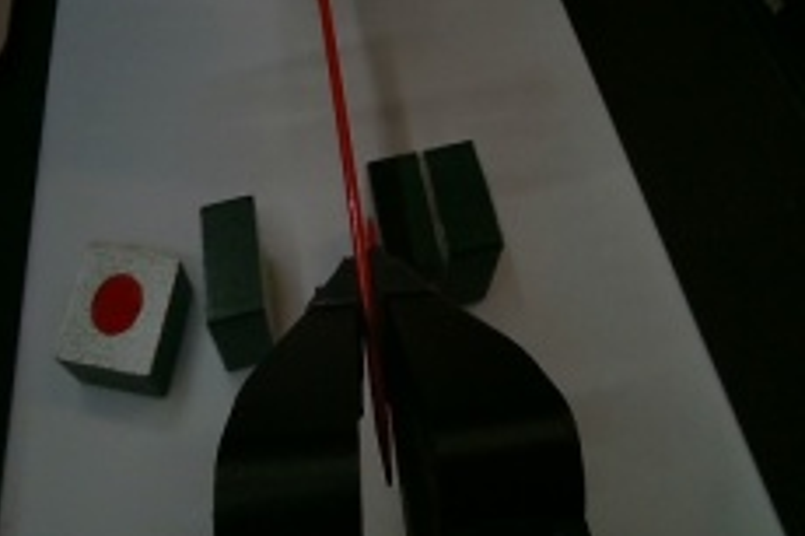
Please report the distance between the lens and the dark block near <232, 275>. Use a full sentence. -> The depth of the dark block near <232, 275> is 18.6 cm.
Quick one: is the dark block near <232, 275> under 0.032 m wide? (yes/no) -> yes
